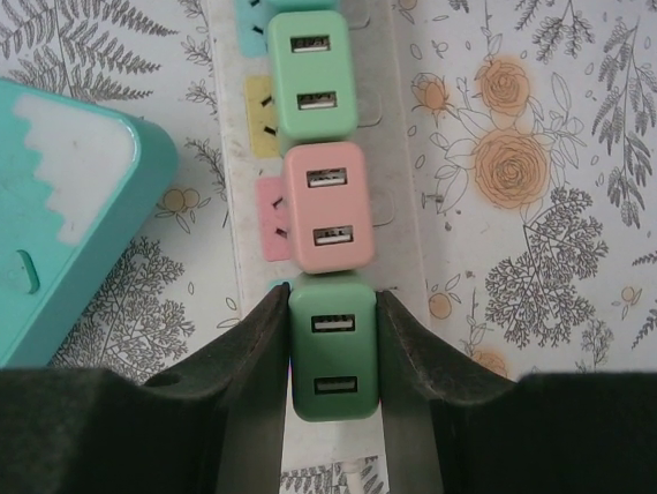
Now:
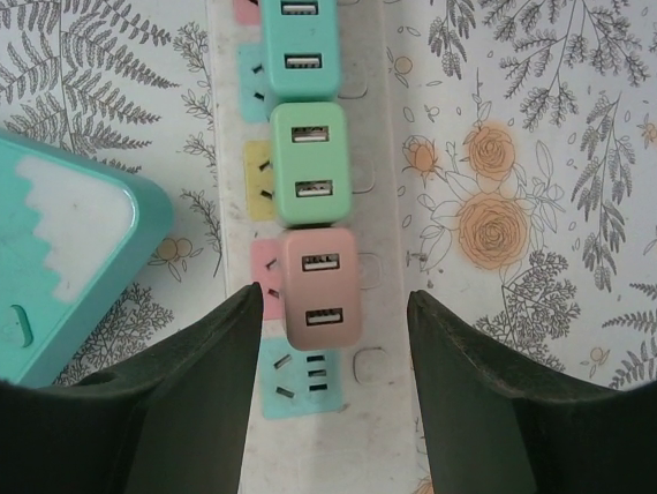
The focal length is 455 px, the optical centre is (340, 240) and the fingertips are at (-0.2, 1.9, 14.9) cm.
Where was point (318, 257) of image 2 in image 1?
[323, 173]
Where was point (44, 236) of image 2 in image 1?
[45, 177]
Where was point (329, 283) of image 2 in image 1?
[336, 200]
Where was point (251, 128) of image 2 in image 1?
[252, 63]
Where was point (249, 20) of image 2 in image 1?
out of view
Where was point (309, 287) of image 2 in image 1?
[316, 205]
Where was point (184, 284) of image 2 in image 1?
[193, 235]
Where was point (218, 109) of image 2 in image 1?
[216, 44]
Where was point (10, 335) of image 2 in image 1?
[16, 281]
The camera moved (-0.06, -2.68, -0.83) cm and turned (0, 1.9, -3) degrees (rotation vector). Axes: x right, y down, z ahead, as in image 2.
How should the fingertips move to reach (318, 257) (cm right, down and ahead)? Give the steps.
Same point in image 1: (323, 173)
Lens distortion: small
With the camera's turn undone = (323, 173) rotated by (0, -1.9, 3) degrees = (311, 172)
Parallax in y = 172 - 257 = -85 px
Pixels from centre = 172 - 240 = -68 px
Depth = (focal length * move down - pixels from centre * move ahead) / parallax = (455 * (-2.68) - (-68) * (-0.83)) / (-85) = (-1219.4 - 56.44) / (-85) = -1275.84 / (-85) = 15.0 cm
Right of the camera = (x - centre x) * depth / focal length = (318 - 340) * 15.0 / 455 = -0.7 cm
Down from the camera = (y - centre y) * depth / focal length = (257 - 240) * 15.0 / 455 = 0.6 cm
From the fingertips = (right, down, depth) - fingertips = (-0.7, 0.6, 15.0) - (-0.2, 1.9, 14.9) = (-0.5, -1.3, 0.1) cm
Between the fingers? maybe
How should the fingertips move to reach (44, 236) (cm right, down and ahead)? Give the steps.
Same point in image 1: (45, 177)
Lens distortion: small
With the camera's turn undone = (45, 177) rotated by (0, -1.9, 3) degrees = (27, 159)
Parallax in y = 159 - 236 = -77 px
Pixels from centre = 159 - 240 = -81 px
Depth = (focal length * move down - pixels from centre * move ahead) / parallax = (455 * (-2.68) - (-81) * (-0.83)) / (-77) = (-1219.4 - 67.23) / (-77) = -1286.63 / (-77) = 16.7 cm
Right of the camera ~ -11.0 cm
Down from the camera ~ -0.2 cm
From the fingertips = (right, down, depth) - fingertips = (-11.0, -0.2, 16.7) - (-0.2, 1.9, 14.9) = (-10.8, -2.1, 1.8) cm
Between the fingers? no
